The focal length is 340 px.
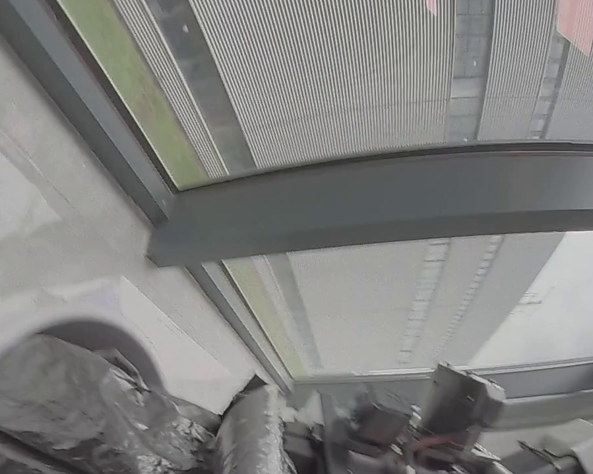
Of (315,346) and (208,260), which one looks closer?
(208,260)

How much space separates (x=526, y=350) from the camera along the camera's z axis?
5.054 ft

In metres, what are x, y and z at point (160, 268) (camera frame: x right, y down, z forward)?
(-0.285, 0.061, 0.680)

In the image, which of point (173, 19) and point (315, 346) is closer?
point (173, 19)

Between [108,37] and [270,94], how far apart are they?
277 mm

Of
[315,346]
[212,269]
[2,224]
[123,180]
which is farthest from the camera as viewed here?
[315,346]

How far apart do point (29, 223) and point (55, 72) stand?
0.229m

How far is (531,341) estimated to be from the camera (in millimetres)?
1477

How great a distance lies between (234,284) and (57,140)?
0.661m

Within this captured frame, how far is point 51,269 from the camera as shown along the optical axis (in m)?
0.387

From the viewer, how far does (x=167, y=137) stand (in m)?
0.617

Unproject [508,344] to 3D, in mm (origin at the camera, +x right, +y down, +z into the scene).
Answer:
(1030, 458, 1492)

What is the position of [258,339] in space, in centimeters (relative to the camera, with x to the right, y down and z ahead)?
(-13.2, 37.0, 119.9)

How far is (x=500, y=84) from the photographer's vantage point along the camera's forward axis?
22.14 inches

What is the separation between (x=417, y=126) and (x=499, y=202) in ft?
0.642

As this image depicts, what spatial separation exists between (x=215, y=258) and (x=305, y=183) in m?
0.223

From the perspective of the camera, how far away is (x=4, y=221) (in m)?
0.322

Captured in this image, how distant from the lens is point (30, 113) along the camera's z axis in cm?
38.3

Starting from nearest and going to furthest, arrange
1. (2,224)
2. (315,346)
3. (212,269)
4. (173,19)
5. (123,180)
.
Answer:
(2,224), (173,19), (123,180), (212,269), (315,346)

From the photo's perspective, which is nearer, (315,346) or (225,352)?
(225,352)

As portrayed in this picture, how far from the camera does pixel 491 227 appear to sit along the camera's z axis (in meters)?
0.596

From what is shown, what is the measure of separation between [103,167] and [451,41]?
603 mm

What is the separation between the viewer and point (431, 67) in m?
0.545
